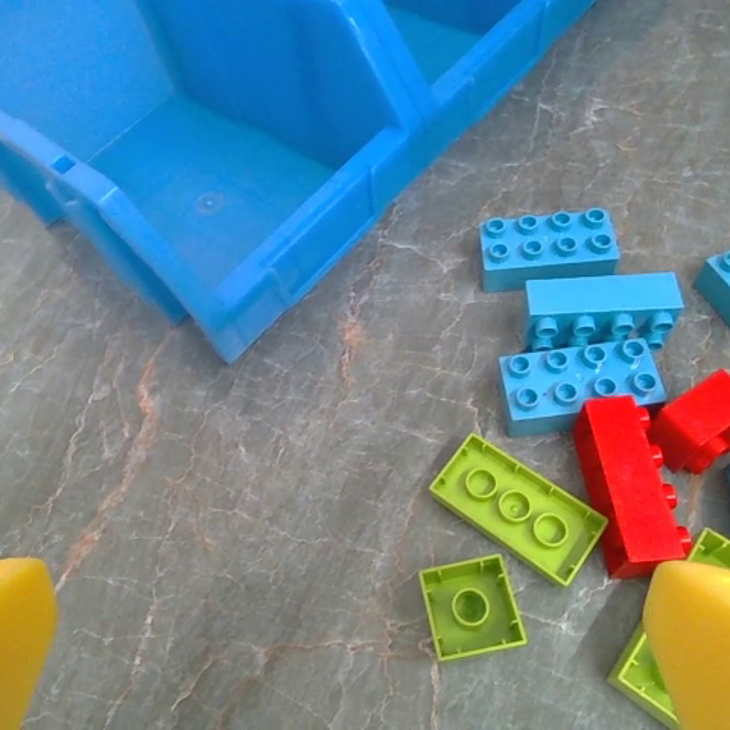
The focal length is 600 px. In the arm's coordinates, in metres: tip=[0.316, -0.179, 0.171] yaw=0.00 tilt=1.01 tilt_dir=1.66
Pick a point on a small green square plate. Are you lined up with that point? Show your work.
Small green square plate: at (469, 606)
Where the gripper would land, going straight down: (414, 672)
Gap right in the picture ≈ 0.023 m
Gap up in the picture ≈ 0.022 m
Picture right, in the arm's axes = (cos(yaw), sin(yaw)) = (cos(0.00), sin(0.00)) = (1.000, 0.000)
Picture up, in the arm's axes = (-sin(yaw), cos(yaw)) = (0.000, 1.000)
Move = gap right × picture right + gap up × picture up = 0.023 × (1.000, 0.000) + 0.022 × (0.000, 1.000) = (0.023, 0.022) m
Goal = tip + move = (0.316, -0.179) + (0.023, 0.022) = (0.339, -0.157) m
Length of the move = √(0.023² + 0.022²) = 0.032 m
Lined up (within 0.02 m)? 0.032 ≥ 0.02, so no
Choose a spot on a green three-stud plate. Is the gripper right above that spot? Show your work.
Green three-stud plate: at (517, 507)
Where the gripper would land, going straight down: (414, 672)
Gap right in the picture ≈ 0.047 m
Gap up in the picture ≈ 0.060 m
Picture right, in the arm's axes = (cos(yaw), sin(yaw)) = (cos(0.00), sin(0.00)) = (1.000, 0.000)
Picture up, in the arm's axes = (-sin(yaw), cos(yaw)) = (0.000, 1.000)
Move = gap right × picture right + gap up × picture up = 0.047 × (1.000, 0.000) + 0.060 × (0.000, 1.000) = (0.047, 0.060) m
Goal = tip + move = (0.316, -0.179) + (0.047, 0.060) = (0.363, -0.119) m
Length of the move = √(0.047² + 0.060²) = 0.076 m
Lined up (within 0.02 m)? 0.076 ≥ 0.02, so no
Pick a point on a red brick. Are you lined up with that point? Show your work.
Red brick: at (628, 482)
Where the gripper would land, going straight down: (414, 672)
Gap right in the picture ≈ 0.085 m
Gap up in the picture ≈ 0.059 m
Picture right, in the arm's axes = (cos(yaw), sin(yaw)) = (cos(0.00), sin(0.00)) = (1.000, 0.000)
Picture up, in the arm's axes = (-sin(yaw), cos(yaw)) = (0.000, 1.000)
Move = gap right × picture right + gap up × picture up = 0.085 × (1.000, 0.000) + 0.059 × (0.000, 1.000) = (0.085, 0.059) m
Goal = tip + move = (0.316, -0.179) + (0.085, 0.059) = (0.401, -0.120) m
Length of the move = √(0.085² + 0.059²) = 0.103 m
Lined up (within 0.02 m)? 0.103 ≥ 0.02, so no
